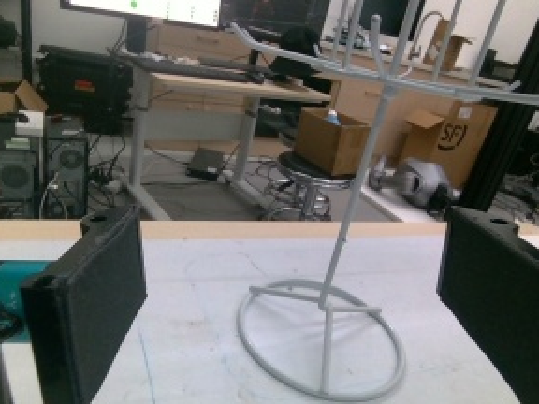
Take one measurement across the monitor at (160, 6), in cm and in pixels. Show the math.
Actual span ≈ 60.6 cm
Edge pixels: (62, 6), (219, 6)
Apparent span = 219 − 62 = 157 px
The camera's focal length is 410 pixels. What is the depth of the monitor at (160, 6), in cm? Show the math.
Depth = focal length × actual span / apparent span = 410 × 60.6 / 157 = 158.3 cm
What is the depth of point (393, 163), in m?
3.269
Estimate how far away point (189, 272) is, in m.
0.384
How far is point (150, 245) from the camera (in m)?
0.412
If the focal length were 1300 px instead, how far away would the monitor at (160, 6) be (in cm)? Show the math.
Depth = focal length × actual span / apparent span = 1300 × 60.6 / 157 = 501.8 cm
